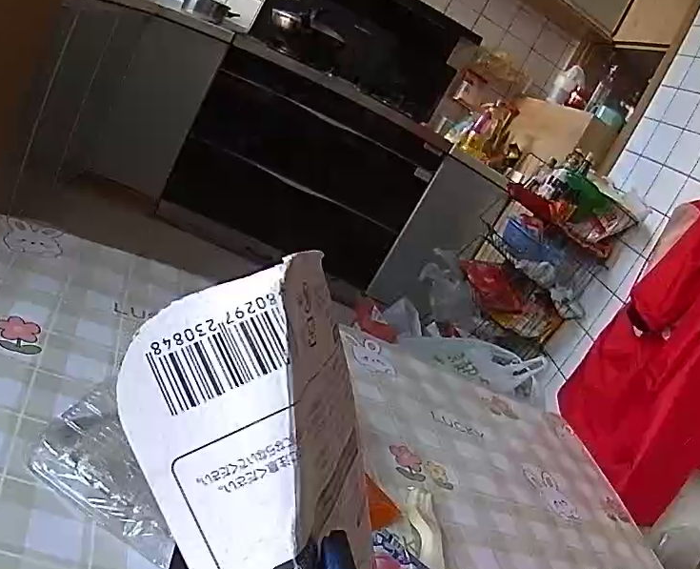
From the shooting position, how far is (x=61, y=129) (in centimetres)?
156.1

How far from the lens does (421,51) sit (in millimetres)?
2495

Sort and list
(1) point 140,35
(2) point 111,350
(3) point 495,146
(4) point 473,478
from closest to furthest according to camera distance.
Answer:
(2) point 111,350 < (4) point 473,478 < (1) point 140,35 < (3) point 495,146

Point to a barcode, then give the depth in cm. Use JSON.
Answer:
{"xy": [219, 362], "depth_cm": 10.5}

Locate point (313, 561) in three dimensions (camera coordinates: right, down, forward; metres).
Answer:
(-0.006, 0.052, 0.103)

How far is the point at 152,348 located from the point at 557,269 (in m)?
1.80

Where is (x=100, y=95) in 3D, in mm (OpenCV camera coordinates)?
(-825, -686, 1831)

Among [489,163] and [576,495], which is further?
[489,163]

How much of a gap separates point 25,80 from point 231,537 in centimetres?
109.2

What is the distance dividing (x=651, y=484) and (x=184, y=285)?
0.92 metres

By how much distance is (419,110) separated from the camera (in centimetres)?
258.1

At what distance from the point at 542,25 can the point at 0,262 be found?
2.75 metres

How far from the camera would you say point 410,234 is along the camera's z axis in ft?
7.54

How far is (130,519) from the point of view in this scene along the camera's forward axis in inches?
13.21

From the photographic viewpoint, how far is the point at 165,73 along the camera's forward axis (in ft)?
6.59

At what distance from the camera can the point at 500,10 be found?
8.364ft

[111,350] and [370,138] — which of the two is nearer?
[111,350]

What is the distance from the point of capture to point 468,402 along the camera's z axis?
842mm
